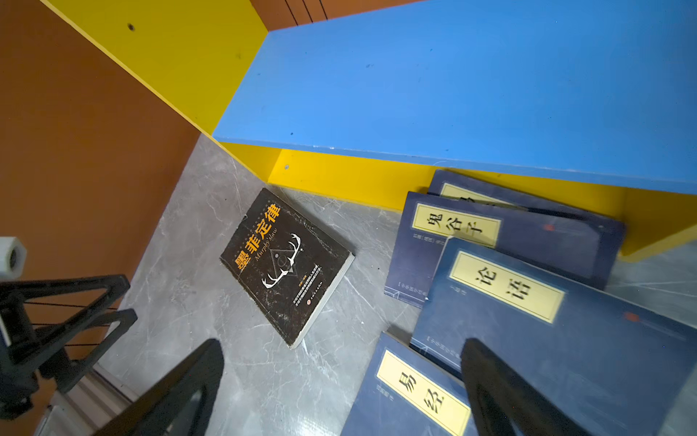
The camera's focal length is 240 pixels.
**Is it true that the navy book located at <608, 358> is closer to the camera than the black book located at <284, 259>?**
Yes.

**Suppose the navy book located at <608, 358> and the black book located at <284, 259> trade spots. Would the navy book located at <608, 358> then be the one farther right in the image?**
No.

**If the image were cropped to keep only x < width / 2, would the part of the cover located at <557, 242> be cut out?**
Yes.

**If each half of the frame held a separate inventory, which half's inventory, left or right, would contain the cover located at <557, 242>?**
Right.

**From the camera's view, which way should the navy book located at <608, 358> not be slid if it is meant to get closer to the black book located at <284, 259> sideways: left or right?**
Right.

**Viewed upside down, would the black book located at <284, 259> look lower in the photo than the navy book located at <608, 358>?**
Yes.

